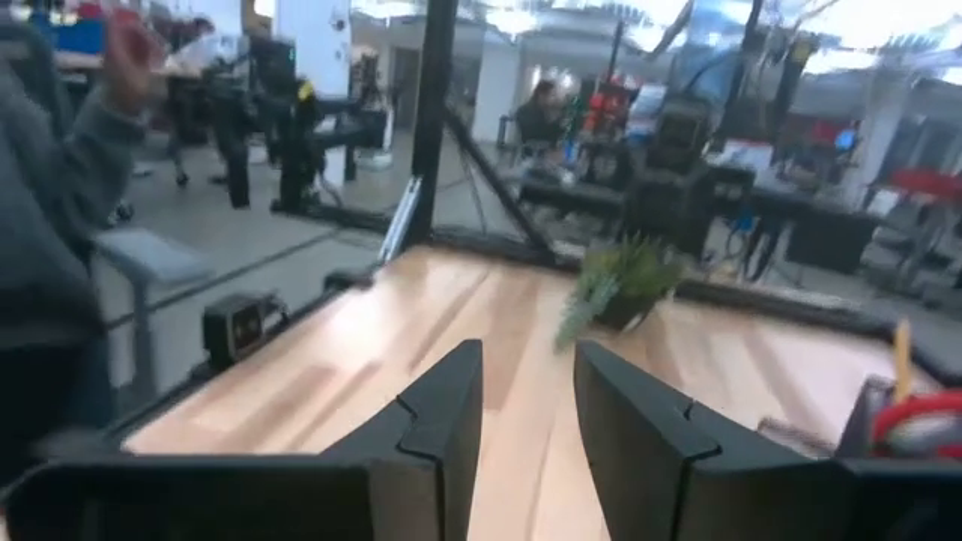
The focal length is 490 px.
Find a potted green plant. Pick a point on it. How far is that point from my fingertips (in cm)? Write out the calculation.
Where the fingertips would meet: pixel (530, 357), depth ≈ 10.9 cm
Potted green plant: pixel (629, 277), depth ≈ 57.5 cm
Ahead = object depth − fingertip depth = 57.5 − 10.9 = 46.6 cm
Right of the fingertips ≈ 16.1 cm
Down from the fingertips ≈ -1.5 cm
Total distance = √(ahead² + right² + down²) = √(46.6² + 16.1² + (-1.5)²) = 49.3 cm
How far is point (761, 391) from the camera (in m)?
0.52
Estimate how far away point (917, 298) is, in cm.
391.2
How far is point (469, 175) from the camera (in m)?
0.82
